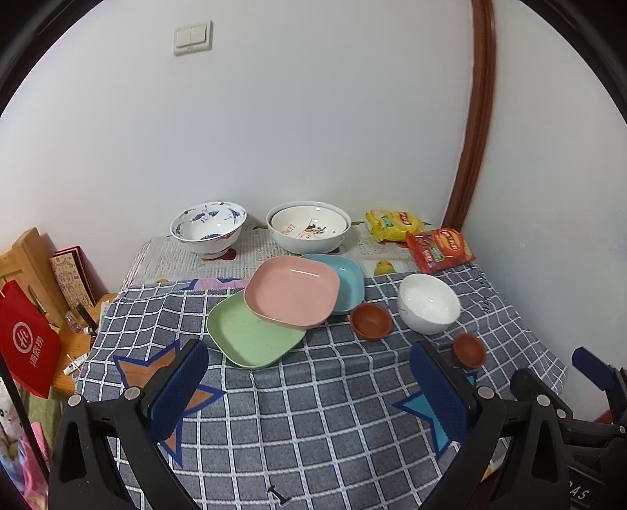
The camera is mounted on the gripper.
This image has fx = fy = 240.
> Can you tell how far the spot at pixel <289, 130> is from the camera?
Roughly 51.2 centimetres from the viewpoint.
> The blue-patterned bowl at <209, 228> is how far from the small brown bowl at <370, 321>?
My estimate is 44.6 centimetres.
> Is the gap between the camera and the pink plate at <292, 290> smaller than 78 centimetres? Reply YES or NO.
YES
